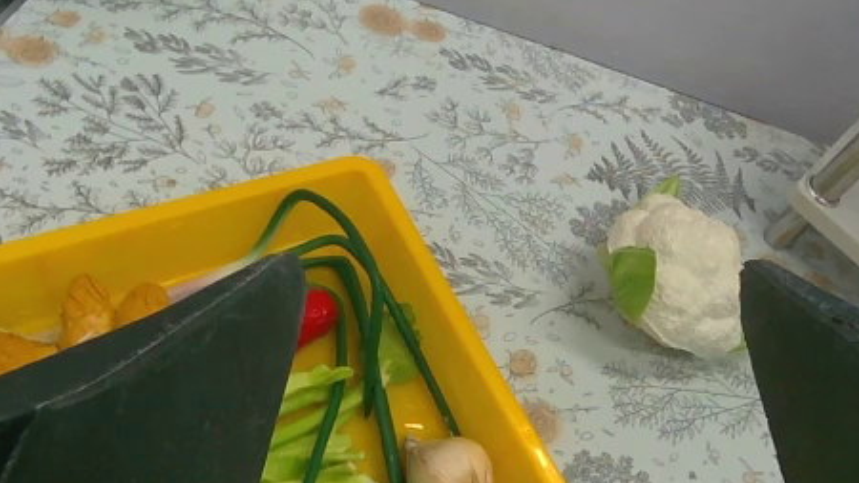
[request] From the wrist camera view, how far is the yellow tray located at <10, 285> from the fingertips in centimetres? Roughly is fine. Return JSON.
[reply] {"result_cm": 33}
